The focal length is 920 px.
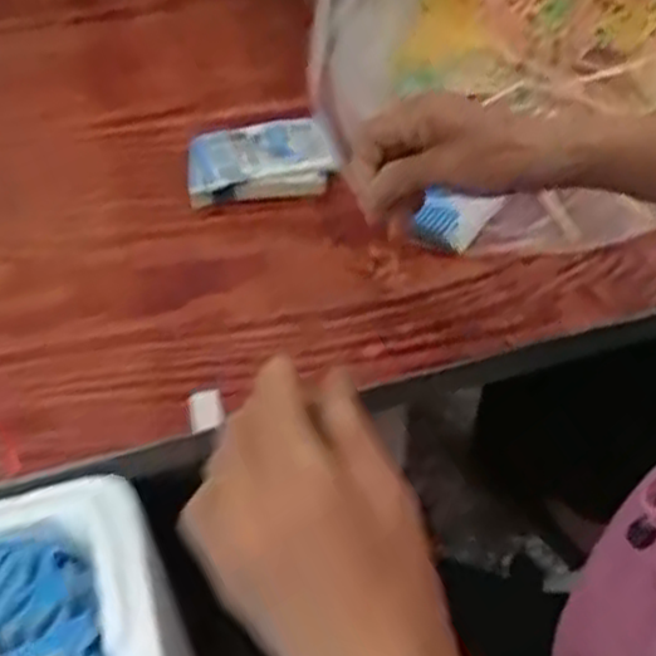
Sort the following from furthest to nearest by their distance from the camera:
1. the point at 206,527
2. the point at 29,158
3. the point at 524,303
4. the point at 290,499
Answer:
the point at 29,158 > the point at 524,303 > the point at 206,527 > the point at 290,499

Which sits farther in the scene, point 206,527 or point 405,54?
point 405,54

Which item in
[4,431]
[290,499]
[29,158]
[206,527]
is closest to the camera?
[290,499]

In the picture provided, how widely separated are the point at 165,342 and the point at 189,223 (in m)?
0.120

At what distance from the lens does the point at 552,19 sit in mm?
856

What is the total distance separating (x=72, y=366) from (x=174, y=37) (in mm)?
434

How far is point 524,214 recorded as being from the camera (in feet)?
2.234

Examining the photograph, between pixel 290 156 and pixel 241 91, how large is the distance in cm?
20.0

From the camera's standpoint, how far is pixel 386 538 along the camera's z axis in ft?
1.062

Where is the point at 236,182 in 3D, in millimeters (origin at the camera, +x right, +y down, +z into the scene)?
(-70, -112, 704)

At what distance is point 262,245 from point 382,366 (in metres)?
0.142

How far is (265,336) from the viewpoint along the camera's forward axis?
61.5cm

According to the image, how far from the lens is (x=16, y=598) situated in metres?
0.478

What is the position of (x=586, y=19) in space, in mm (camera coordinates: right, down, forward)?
(240, -288, 861)

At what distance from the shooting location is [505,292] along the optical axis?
0.644 m

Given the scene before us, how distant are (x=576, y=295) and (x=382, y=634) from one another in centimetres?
38.2

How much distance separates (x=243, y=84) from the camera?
0.898m

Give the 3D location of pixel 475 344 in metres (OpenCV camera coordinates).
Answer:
(0.097, 0.011, 0.615)

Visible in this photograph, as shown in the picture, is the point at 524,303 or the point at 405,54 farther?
the point at 405,54

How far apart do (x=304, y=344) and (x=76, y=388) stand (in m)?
0.151

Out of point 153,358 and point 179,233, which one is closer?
point 153,358

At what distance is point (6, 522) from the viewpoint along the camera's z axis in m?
0.498

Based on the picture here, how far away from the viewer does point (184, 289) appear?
64.9 cm
